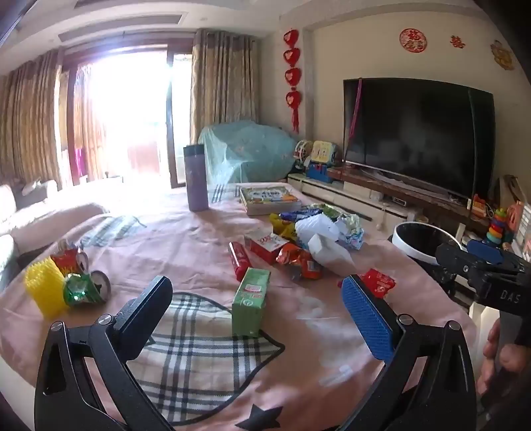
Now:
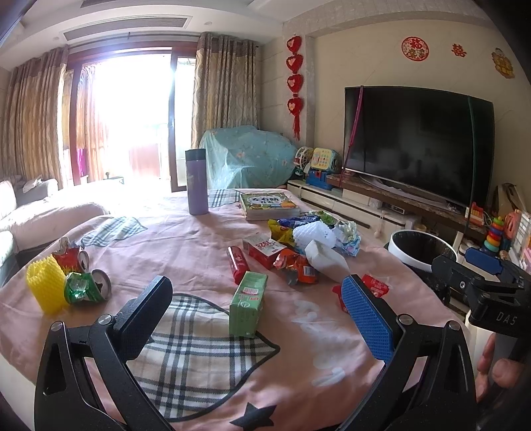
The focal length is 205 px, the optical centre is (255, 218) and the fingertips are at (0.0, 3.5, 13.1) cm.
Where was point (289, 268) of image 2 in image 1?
[292, 263]
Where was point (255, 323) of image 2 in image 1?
[259, 321]
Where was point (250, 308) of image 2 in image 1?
[253, 306]
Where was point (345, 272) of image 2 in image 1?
[349, 266]
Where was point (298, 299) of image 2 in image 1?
[302, 295]
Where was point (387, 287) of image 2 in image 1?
[393, 281]
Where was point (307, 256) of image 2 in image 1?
[310, 250]
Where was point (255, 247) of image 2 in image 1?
[257, 243]
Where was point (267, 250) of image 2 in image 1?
[269, 245]
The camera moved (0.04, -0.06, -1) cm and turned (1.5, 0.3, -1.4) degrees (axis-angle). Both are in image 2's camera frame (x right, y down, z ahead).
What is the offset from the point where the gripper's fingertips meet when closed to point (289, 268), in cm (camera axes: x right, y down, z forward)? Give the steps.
Same point in image 1: (292, 263)
Lens distortion: small
With the camera's turn undone = (292, 263) rotated by (-1.5, -0.3, 1.4) degrees = (290, 269)
Disparity in x = 290 − 289 = 1 px, too small to triangulate
Estimated depth ≈ 29.8 cm
Right of the camera ≈ 5.1 cm
Down from the camera ≈ 7.5 cm
From the fingertips = (right, down, depth) − fingertips = (5.1, 7.5, 29.8) − (0.0, 3.5, 13.1) = (5.1, 4.0, 16.7) cm
Between the fingers? no
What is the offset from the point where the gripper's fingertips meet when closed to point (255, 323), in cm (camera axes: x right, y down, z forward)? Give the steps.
Same point in image 1: (259, 321)
Lens distortion: small
With the camera's turn undone = (259, 321) rotated by (-1.5, -0.3, 1.4) degrees = (255, 328)
Disparity in y = 328 − 323 = 5 px, too small to triangulate
Estimated depth ≈ 20.7 cm
Right of the camera ≈ 0.0 cm
Down from the camera ≈ 11.7 cm
From the fingertips = (right, down, depth) − fingertips = (0.0, 11.7, 20.7) − (0.0, 3.5, 13.1) = (0.0, 8.2, 7.6) cm
Between the fingers? no
